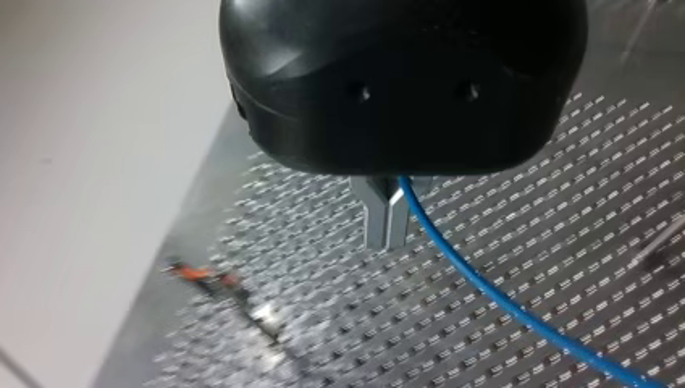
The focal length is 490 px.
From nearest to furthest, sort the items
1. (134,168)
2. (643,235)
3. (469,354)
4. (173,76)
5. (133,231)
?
(469,354), (643,235), (133,231), (134,168), (173,76)

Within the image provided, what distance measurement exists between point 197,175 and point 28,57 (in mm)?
318

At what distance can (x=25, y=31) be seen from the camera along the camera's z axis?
637 mm

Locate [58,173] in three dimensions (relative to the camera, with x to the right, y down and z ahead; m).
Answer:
(-0.308, -0.038, 0.526)

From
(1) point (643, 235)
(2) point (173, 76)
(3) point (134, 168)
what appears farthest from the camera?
(2) point (173, 76)

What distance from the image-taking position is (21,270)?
47.5 centimetres

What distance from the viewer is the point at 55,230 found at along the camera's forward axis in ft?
1.611

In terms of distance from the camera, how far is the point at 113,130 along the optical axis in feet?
1.796

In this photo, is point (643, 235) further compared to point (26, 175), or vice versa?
point (26, 175)

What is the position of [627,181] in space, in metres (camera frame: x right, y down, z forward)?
(0.245, -0.024, 0.432)

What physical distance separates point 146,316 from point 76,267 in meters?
0.095

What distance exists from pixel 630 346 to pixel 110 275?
44.4cm

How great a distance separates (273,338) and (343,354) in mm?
60

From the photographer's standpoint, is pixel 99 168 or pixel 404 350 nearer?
pixel 404 350

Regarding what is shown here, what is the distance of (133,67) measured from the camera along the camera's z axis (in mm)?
591

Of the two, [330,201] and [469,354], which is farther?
[330,201]

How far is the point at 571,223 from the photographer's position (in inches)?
16.51

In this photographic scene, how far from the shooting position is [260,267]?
0.438 meters

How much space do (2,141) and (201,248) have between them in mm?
302

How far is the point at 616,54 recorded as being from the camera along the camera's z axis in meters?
0.495

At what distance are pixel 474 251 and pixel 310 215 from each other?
0.489 feet

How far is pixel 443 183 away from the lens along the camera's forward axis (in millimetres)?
451

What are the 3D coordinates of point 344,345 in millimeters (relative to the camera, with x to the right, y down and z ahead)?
(-3, 111, 400)
